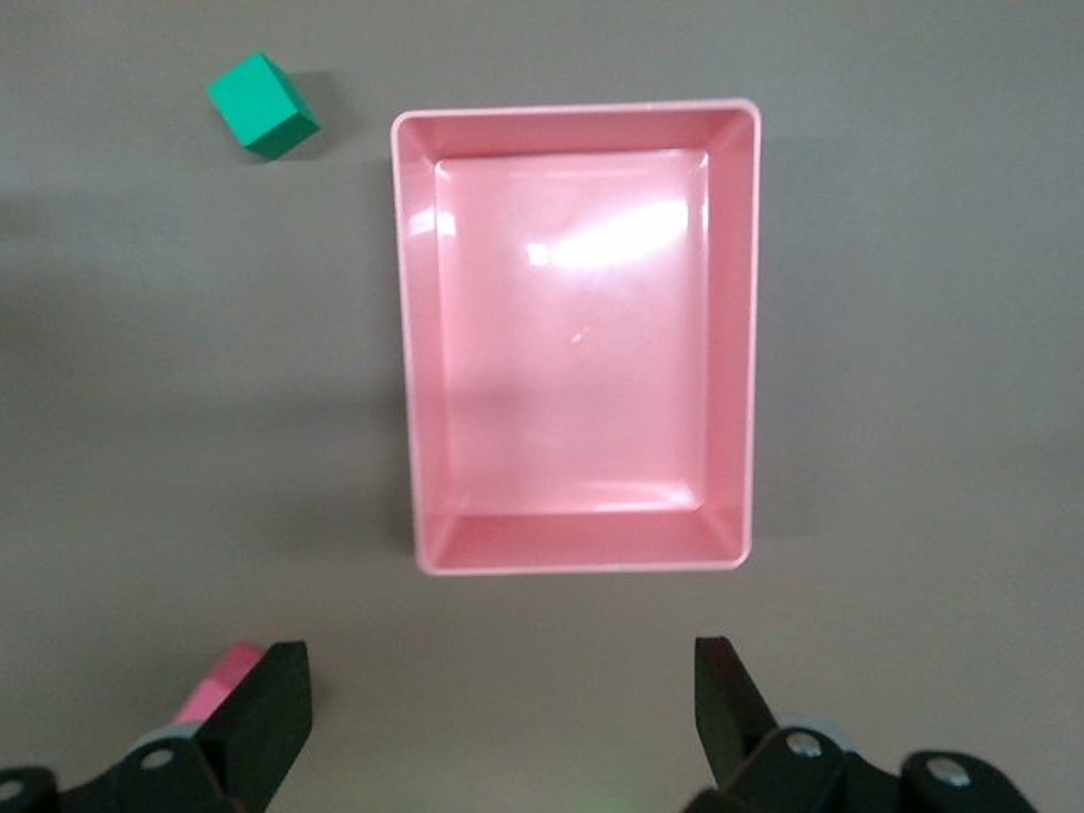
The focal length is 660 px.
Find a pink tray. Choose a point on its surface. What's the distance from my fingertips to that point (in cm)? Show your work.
Where the fingertips would meet: at (502, 647), depth ≈ 16.4 cm
Pink tray: at (576, 547), depth ≈ 51.2 cm
Ahead = object depth − fingertip depth = 51.2 − 16.4 = 34.8 cm
Right of the fingertips ≈ 3.5 cm
Down from the fingertips ≈ 4.9 cm
Distance = √(ahead² + right² + down²) = √(34.8² + 3.5² + 4.9²) = 35.3 cm
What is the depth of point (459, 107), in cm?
51.8
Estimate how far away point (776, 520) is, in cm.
57.7
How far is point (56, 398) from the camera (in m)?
0.564
